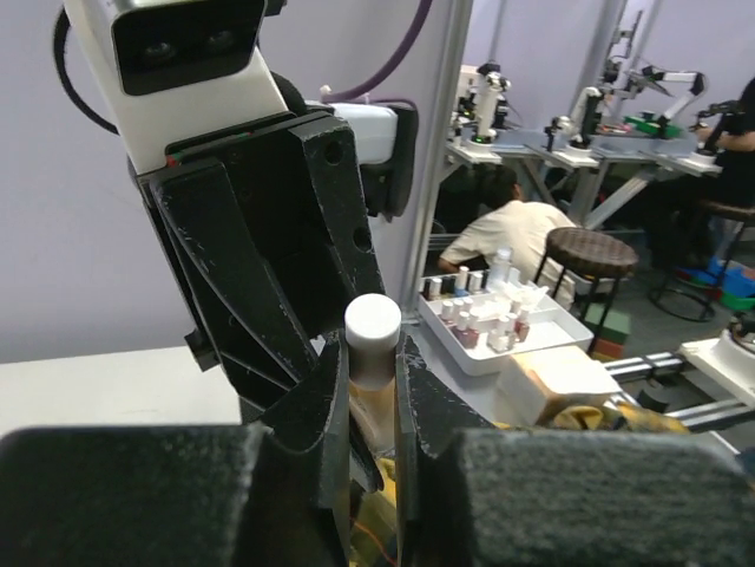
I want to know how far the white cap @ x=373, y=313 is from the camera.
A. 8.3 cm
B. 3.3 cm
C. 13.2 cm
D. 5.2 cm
C

